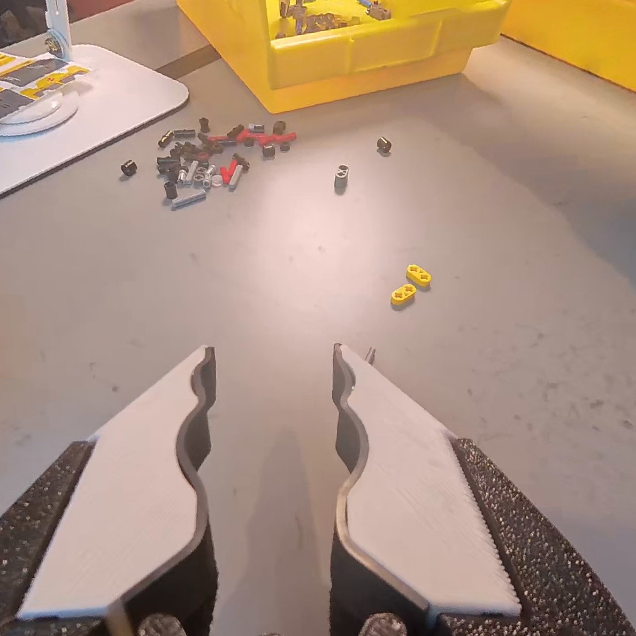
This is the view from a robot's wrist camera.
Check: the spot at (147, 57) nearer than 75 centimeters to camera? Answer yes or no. yes
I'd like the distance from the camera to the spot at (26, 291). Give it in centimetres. 24 centimeters
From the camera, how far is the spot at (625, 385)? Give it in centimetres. 22 centimeters
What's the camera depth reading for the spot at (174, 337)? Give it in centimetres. 22 centimeters
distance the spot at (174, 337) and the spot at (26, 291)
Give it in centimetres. 9 centimeters
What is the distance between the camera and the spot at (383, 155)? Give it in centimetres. 35 centimeters
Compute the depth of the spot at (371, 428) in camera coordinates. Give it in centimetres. 10 centimeters
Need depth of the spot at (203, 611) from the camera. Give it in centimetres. 14 centimeters
